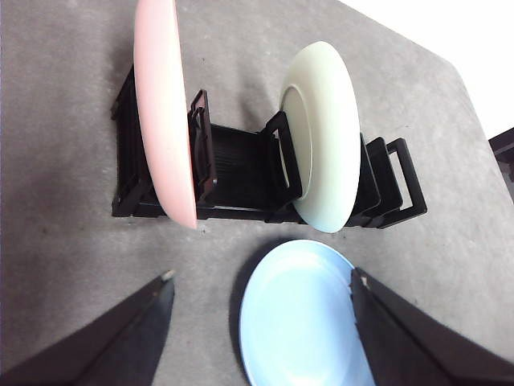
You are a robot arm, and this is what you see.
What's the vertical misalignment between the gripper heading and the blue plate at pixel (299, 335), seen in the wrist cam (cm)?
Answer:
21.7 cm down
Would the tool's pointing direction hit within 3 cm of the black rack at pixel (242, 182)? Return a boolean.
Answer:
False
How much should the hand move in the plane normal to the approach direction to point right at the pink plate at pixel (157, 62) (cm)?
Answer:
6.5 cm left, 6.8 cm up
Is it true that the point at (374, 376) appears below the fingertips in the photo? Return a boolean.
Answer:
True
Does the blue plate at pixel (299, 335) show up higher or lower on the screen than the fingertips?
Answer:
Lower
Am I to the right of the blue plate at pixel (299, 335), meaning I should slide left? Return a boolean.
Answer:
False
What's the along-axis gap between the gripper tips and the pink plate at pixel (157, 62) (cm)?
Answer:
13.1 cm
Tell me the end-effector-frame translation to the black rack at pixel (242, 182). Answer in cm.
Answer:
2.6 cm left, 7.0 cm down, 30.6 cm forward
